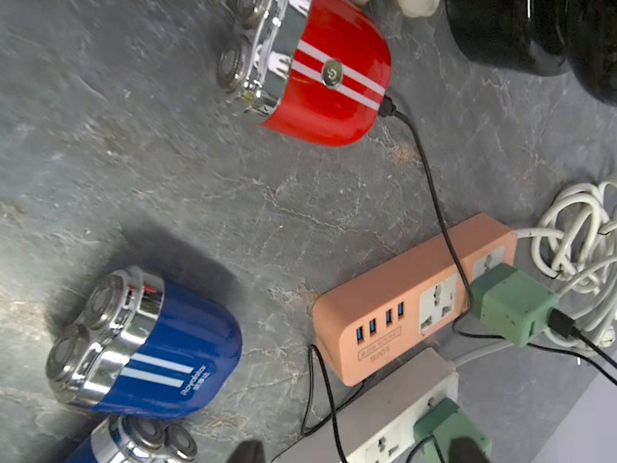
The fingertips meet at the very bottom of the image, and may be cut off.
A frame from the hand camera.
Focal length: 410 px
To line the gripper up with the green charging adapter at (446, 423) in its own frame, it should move 77mm right and 181mm down.
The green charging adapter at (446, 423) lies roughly 252mm from the fingertips.
